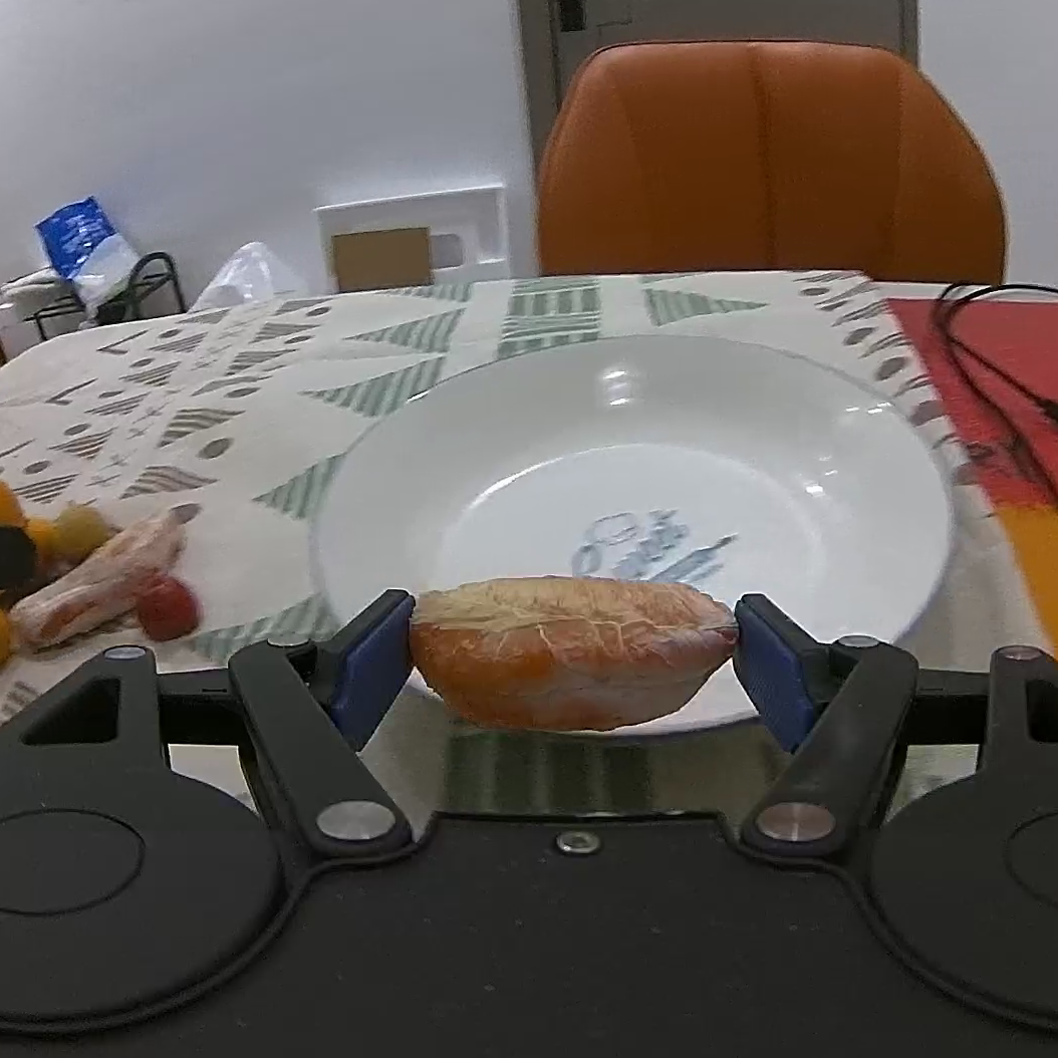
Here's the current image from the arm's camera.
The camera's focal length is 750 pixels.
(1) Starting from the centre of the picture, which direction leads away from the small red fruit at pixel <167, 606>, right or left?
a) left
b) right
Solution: b
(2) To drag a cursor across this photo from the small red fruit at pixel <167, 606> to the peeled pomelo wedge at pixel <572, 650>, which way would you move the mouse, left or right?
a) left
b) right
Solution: b
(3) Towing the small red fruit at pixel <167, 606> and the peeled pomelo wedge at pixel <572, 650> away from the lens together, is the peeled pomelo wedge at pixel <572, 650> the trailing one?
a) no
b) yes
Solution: b
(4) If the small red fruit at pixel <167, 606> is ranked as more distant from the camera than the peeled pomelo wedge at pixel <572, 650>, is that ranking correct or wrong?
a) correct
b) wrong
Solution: a
